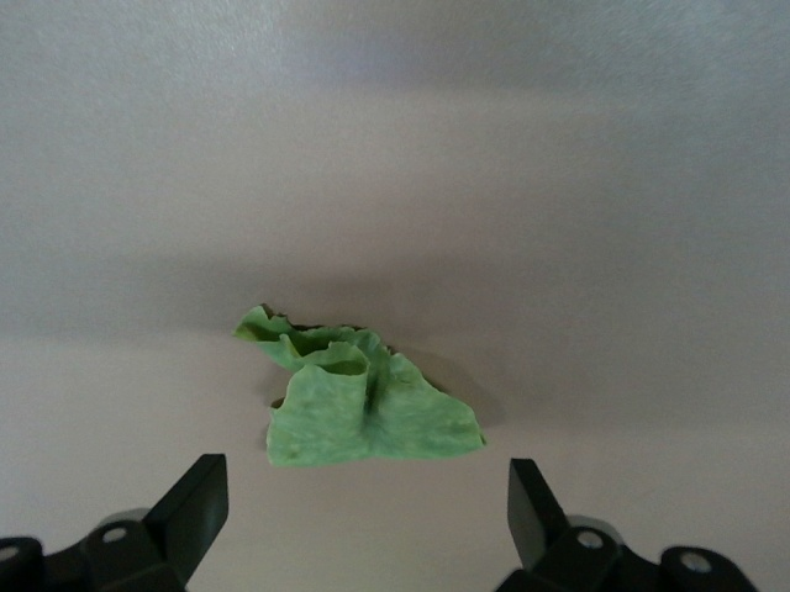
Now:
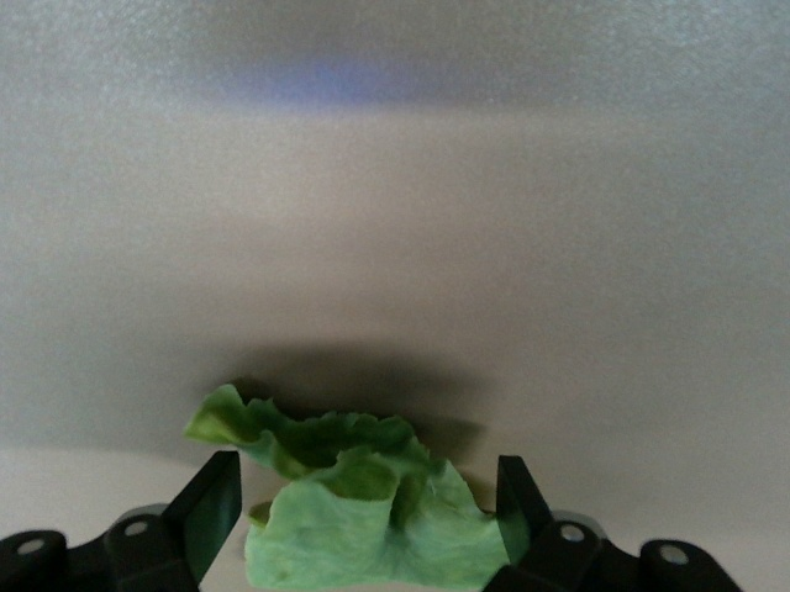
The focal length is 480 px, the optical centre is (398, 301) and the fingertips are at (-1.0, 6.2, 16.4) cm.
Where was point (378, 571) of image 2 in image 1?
[359, 442]
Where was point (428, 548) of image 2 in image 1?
[393, 421]
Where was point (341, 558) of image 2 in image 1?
[333, 425]
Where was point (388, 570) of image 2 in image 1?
[366, 443]
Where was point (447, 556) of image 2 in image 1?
[407, 430]
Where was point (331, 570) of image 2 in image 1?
[327, 447]
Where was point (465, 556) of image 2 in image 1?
[419, 430]
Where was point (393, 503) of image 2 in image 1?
[367, 385]
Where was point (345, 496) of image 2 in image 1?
[334, 372]
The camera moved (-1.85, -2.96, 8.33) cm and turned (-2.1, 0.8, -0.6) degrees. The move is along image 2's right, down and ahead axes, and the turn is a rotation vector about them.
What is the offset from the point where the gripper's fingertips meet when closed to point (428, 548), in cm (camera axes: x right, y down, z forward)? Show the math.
Match in image 1: (393, 421)
Lens distortion: small
Corrected for the turn = (393, 421) rotated by (2.1, -0.8, 0.6) degrees = (385, 402)
Shift in y = 402 - 548 = -146 px
Pixels from centre = 402 - 301 = 101 px
Depth = (focal length * move down - pixels from centre * move ahead) / shift = (480 * (-2.96) - 101 * 8.33) / (-146) = (-1420.8 - 841.33) / (-146) = -2262.13 / (-146) = 15.5 cm
Right of the camera = (x - centre x) * depth / focal length = (428 - 398) * 15.5 / 480 = 1.0 cm
Down from the camera = (y - centre y) * depth / focal length = (548 - 301) * 15.5 / 480 = 8.0 cm
Offset = (right, down, depth) - fingertips = (1.0, 8.0, 15.5) - (-1.0, 6.2, 16.4) = (2.0, 1.8, -0.9) cm
Between the fingers? maybe
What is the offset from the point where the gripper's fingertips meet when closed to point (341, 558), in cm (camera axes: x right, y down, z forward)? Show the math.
Match in image 1: (333, 425)
Lens distortion: small
Corrected for the turn = (333, 425) rotated by (2.1, -0.8, 0.6) degrees = (326, 406)
Shift in y = 406 - 558 = -152 px
Pixels from centre = 406 - 301 = 105 px
Depth = (focal length * move down - pixels from centre * move ahead) / shift = (480 * (-2.96) - 105 * 8.33) / (-152) = (-1420.8 - 874.65) / (-152) = -2295.45 / (-152) = 15.1 cm
Right of the camera = (x - centre x) * depth / focal length = (341 - 398) * 15.1 / 480 = -1.8 cm
Down from the camera = (y - centre y) * depth / focal length = (558 - 301) * 15.1 / 480 = 8.1 cm
Offset = (right, down, depth) - fingertips = (-1.8, 8.1, 15.1) - (-1.0, 6.2, 16.4) = (-0.8, 1.9, -1.3) cm
Between the fingers? maybe
